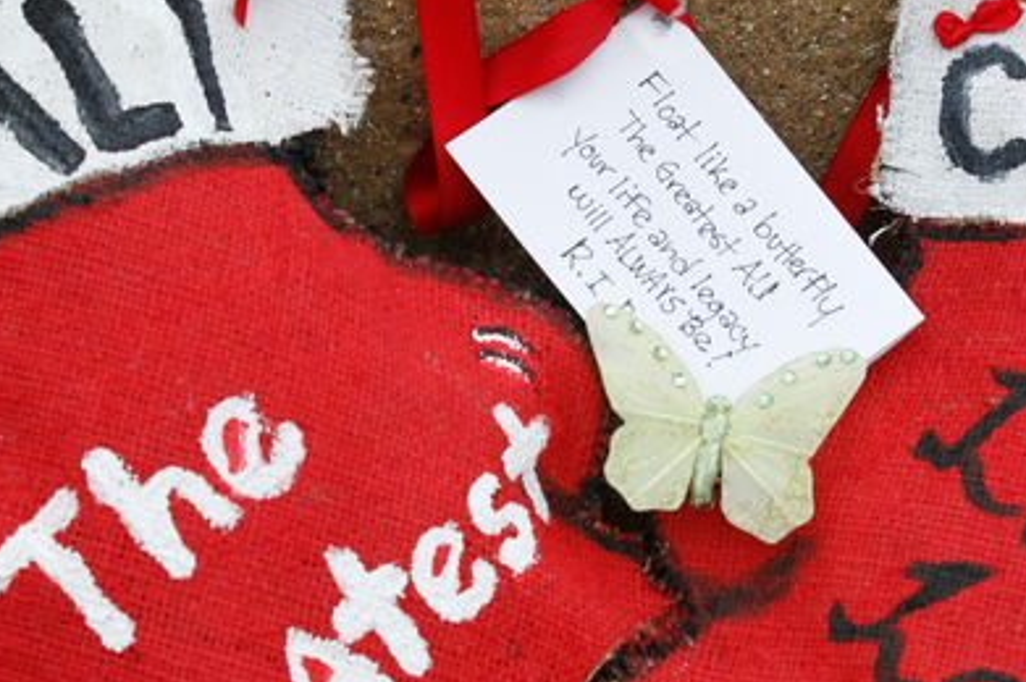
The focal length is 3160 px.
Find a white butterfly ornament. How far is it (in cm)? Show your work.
Position in the image: (717, 428)
Opposite edges: (604, 392), (812, 455)
Size in pixels = sqrt((812 - 604)**2 + (455 - 392)**2) = 217 px
Real size ~ 6.6 cm
Distance = focal length * real size / size in pixels = 3160 * 6.6 / 217 = 96.1 cm
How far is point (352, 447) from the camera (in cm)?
93.3
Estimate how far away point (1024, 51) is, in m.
1.03
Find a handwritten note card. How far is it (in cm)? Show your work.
Position in the image: (680, 208)
Opposite edges: (518, 98), (885, 350)
Size in pixels = sqrt((885 - 518)**2 + (350 - 98)**2) = 445 px
Real size ~ 14.2 cm
Distance = focal length * real size / size in pixels = 3160 * 14.2 / 445 = 100.8 cm
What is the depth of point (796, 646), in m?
0.96
